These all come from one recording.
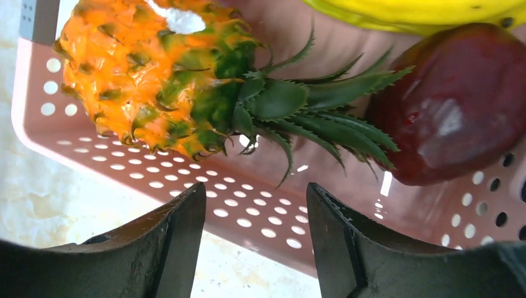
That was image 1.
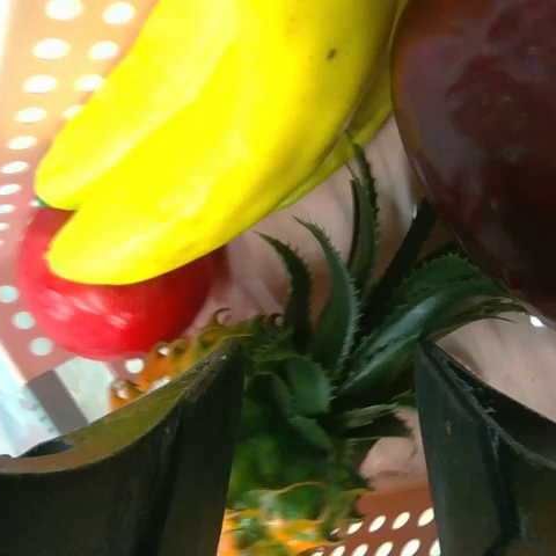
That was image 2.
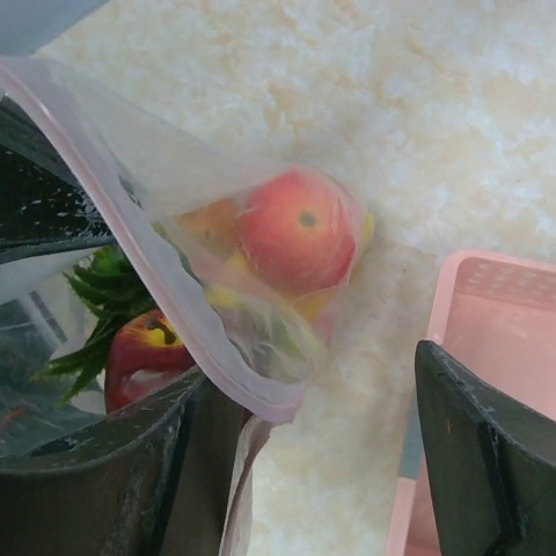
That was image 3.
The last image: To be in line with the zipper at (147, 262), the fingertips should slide 40 millimetres left.
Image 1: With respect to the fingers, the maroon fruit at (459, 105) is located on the right.
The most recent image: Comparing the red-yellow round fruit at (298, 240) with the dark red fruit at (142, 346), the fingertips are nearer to the dark red fruit.
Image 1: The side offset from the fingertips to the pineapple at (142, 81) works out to 51 millimetres left.
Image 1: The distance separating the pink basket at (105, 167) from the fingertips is 92 millimetres.
